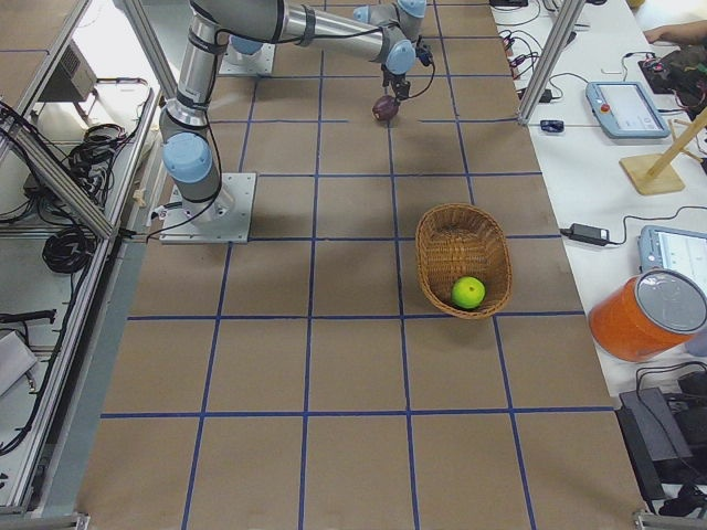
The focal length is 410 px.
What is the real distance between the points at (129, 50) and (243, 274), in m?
0.809
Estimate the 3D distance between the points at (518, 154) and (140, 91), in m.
2.266
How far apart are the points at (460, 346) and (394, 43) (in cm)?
75.5
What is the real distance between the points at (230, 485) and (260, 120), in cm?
111.4
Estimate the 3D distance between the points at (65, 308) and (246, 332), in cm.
122.4
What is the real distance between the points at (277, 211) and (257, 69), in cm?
67.7
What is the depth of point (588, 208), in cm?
132.6
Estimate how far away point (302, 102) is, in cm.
147.0
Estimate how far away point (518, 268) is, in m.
1.126
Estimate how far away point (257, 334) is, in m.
1.044
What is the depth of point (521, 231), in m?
1.187
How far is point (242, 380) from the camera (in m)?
0.984
